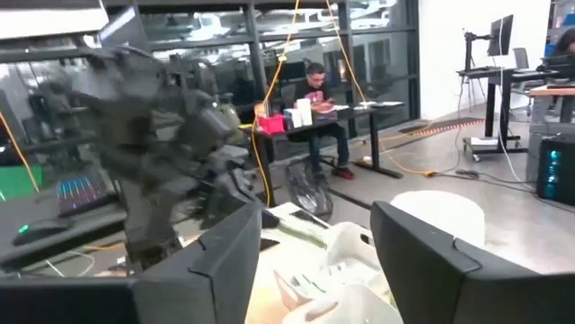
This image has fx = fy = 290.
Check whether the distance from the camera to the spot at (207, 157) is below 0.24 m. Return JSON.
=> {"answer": false}
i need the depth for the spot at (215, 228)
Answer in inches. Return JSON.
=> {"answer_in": 3.1}
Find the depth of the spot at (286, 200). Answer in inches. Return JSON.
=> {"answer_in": 108.8}
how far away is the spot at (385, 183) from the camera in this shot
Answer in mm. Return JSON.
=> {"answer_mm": 3030}
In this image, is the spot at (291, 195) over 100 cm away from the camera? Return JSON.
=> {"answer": true}
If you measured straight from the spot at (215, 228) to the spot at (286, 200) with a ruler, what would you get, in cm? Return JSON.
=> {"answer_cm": 270.5}
